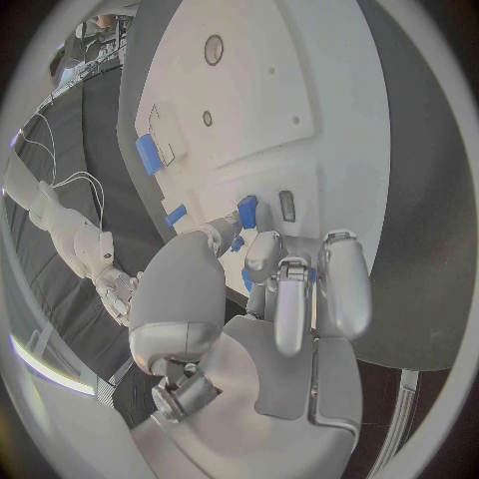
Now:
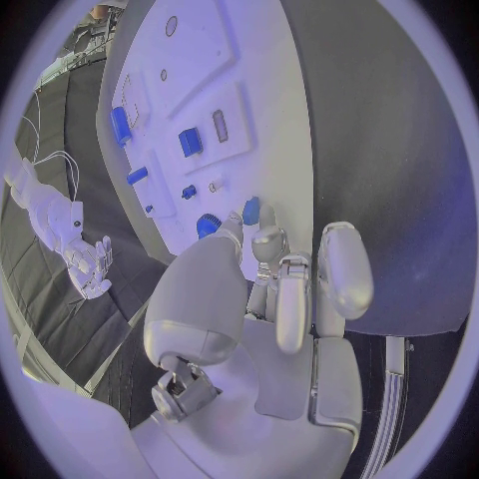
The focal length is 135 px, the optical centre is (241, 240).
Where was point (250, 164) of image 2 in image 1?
[315, 245]
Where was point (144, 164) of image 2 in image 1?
[181, 201]
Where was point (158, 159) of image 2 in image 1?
[199, 201]
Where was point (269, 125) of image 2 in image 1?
[344, 220]
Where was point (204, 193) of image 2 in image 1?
[255, 248]
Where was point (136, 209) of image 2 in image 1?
[167, 228]
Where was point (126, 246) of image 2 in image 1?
[153, 252]
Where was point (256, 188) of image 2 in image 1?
[317, 264]
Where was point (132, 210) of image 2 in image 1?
[162, 226]
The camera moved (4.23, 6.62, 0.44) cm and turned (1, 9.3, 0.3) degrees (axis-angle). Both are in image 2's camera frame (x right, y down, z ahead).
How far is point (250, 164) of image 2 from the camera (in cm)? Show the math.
Match in image 1: (315, 245)
Lens distortion: too large to triangulate
Depth ≈ 12.5 cm
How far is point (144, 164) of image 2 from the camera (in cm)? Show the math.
Match in image 1: (181, 201)
Lens distortion: too large to triangulate
Depth ≈ 20.3 cm
